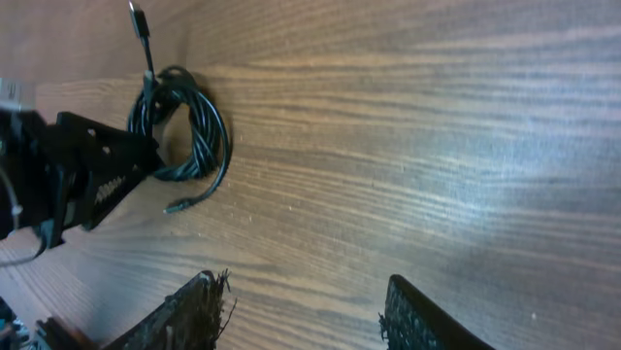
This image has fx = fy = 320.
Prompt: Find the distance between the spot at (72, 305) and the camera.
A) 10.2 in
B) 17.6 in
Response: B) 17.6 in

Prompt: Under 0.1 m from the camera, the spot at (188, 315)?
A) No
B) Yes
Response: B) Yes

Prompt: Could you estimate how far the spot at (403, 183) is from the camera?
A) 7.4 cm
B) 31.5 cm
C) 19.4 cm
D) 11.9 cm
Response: C) 19.4 cm

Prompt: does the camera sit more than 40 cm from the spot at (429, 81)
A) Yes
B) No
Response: B) No

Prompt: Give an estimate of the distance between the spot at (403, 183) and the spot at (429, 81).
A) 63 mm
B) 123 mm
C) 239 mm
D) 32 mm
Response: A) 63 mm

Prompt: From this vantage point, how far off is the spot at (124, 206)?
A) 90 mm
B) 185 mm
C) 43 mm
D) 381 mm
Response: D) 381 mm

